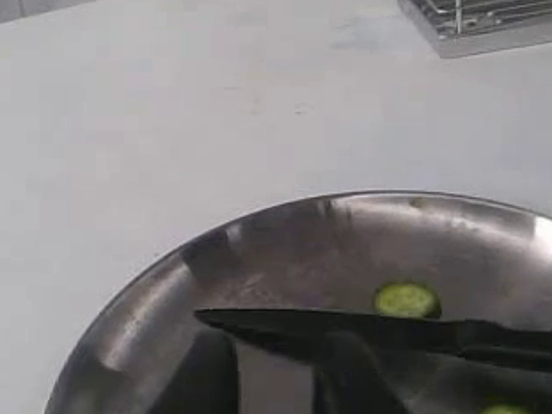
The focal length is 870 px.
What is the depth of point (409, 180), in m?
0.456
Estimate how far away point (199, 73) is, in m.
0.611
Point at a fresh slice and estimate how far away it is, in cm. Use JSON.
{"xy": [410, 299], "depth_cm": 36.6}
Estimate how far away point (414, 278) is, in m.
0.383
